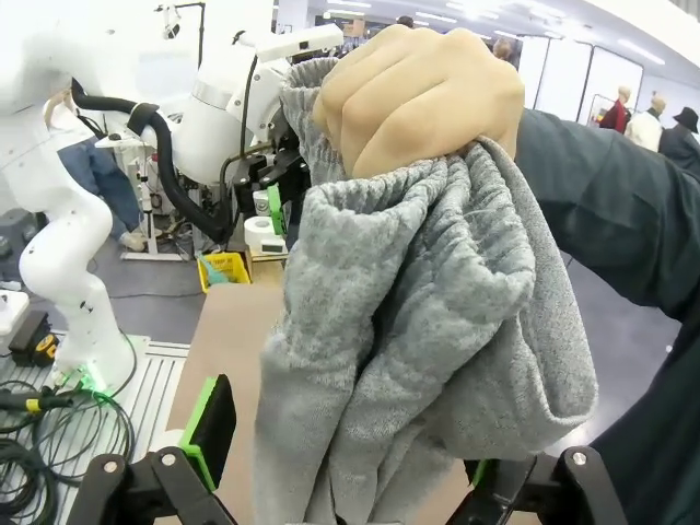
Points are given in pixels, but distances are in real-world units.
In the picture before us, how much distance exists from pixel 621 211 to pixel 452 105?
9.70 inches

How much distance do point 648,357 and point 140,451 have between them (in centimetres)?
285.3

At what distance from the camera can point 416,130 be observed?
0.120 metres

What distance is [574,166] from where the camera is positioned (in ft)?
0.868

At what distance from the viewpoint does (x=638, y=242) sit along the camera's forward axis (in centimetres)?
28.7

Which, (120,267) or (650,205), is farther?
(120,267)

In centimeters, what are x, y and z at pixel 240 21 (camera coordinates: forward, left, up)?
(291.9, 97.9, 221.8)

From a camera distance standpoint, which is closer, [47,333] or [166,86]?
[47,333]

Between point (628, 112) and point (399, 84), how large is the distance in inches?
169.98

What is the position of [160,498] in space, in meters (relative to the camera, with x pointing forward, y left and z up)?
(0.083, 0.049, -0.058)

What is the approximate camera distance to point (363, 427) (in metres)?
0.105

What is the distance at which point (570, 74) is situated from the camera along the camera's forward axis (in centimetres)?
432.9

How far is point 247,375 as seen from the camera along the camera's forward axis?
0.677m

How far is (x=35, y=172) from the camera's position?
0.521 metres

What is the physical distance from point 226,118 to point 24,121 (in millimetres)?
452

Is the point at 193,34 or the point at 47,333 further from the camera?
the point at 193,34

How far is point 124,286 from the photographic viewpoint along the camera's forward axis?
2.186m

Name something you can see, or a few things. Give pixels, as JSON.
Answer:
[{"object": "training pants", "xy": [416, 328]}]
